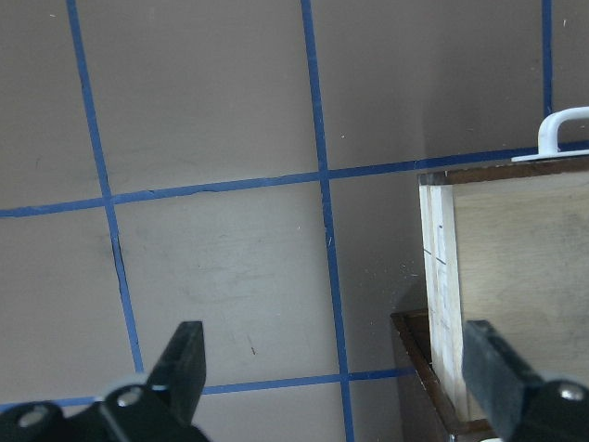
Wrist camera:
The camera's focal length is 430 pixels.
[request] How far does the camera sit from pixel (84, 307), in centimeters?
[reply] 49.5
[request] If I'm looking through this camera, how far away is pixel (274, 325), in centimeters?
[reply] 49.2
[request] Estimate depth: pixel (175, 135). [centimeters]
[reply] 46.1
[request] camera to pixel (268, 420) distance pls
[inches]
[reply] 20.1
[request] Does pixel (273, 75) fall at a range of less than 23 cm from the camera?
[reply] nope
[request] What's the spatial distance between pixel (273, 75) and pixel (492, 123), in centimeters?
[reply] 23.3
